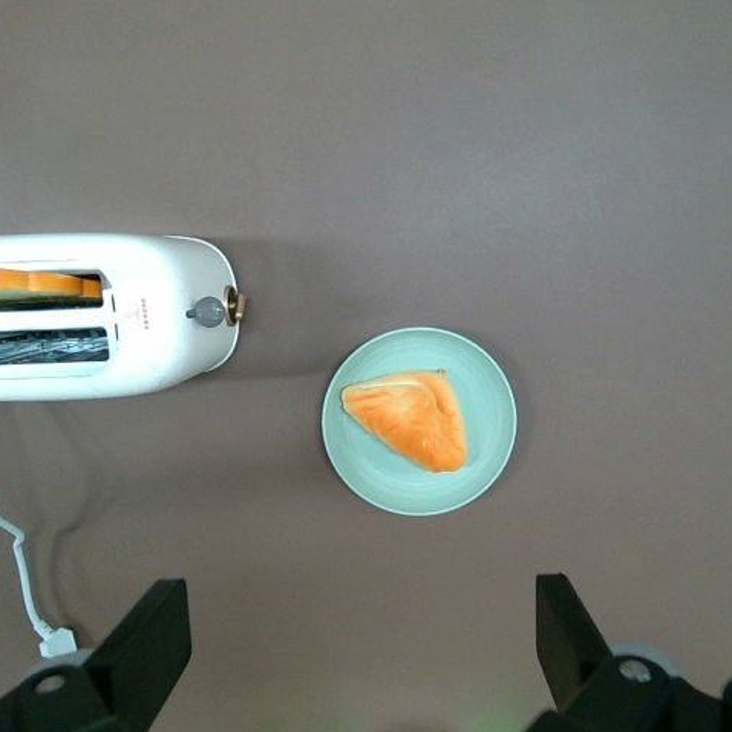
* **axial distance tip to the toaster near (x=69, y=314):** 30.7 cm
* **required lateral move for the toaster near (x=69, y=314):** left
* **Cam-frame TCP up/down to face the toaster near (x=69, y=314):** up
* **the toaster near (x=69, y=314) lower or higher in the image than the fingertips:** higher
